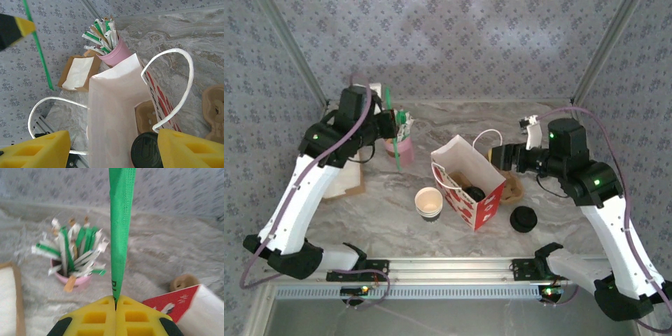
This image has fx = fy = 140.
1. Is the coffee at <146, 152> beyond where the jaws end up after a 20 centimeters advance along their pointing direction?
No
2. What horizontal-and-vertical displacement aligns the gripper with the coffee at <146, 152>?
Right by 7.0 centimeters; down by 17.8 centimeters
